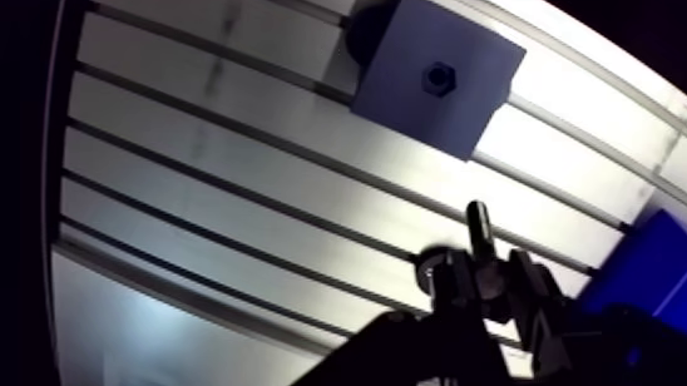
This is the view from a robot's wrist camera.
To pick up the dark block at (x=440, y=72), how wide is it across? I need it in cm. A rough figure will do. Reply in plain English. To fit around the dark block at (x=440, y=72), the fingers should spread 7 centimetres.
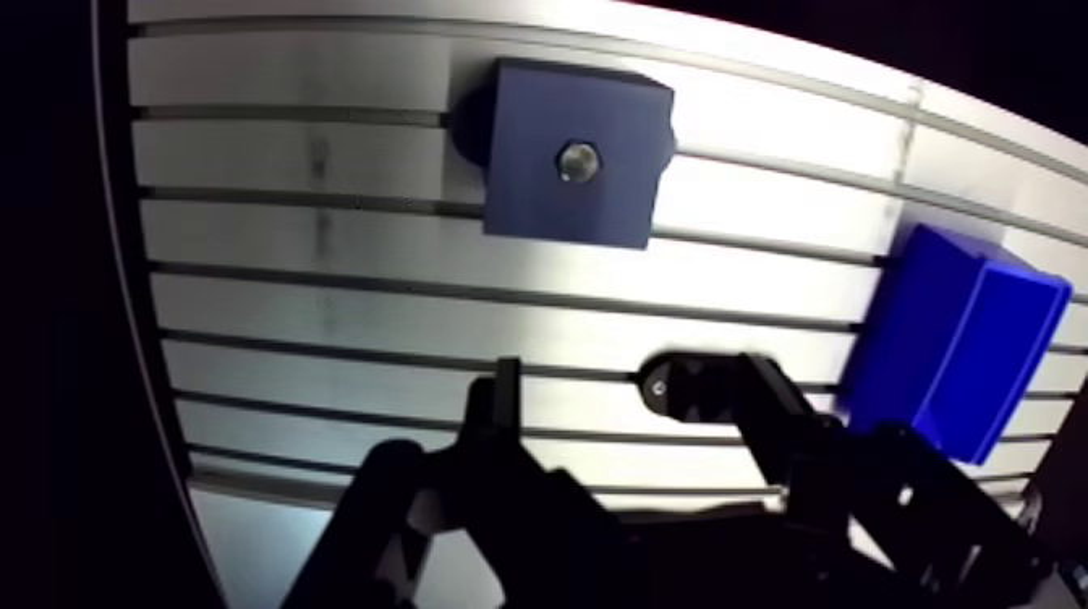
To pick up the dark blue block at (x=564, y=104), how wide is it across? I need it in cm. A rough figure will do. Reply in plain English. To fit around the dark blue block at (x=564, y=104), the fingers should spread 8 centimetres.
